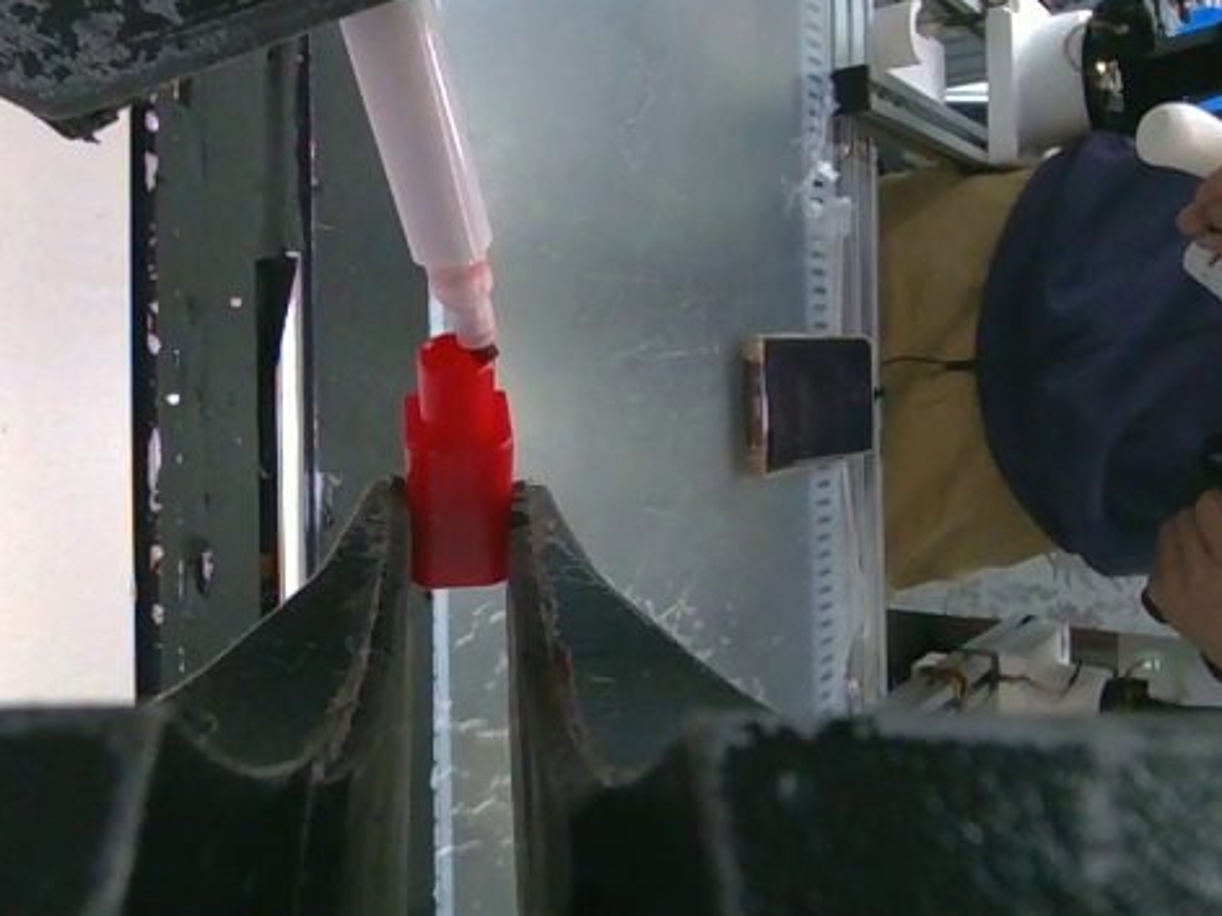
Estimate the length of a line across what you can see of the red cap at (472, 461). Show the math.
Physical span ≈ 1.2 cm
Opposite edges: (408, 461), (512, 461)
Apparent span = 512 − 408 = 104 px
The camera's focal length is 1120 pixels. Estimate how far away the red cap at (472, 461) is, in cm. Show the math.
Depth = focal length × physical span ÷ apparent span = 1120 × 1.2 ÷ 104 = 12.9 cm
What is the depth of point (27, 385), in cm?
30.4
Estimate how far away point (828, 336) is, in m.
0.674
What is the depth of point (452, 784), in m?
0.428
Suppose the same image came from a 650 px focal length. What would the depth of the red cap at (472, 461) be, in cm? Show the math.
Depth = focal length × physical span ÷ apparent span = 650 × 1.2 ÷ 104 = 7.5 cm
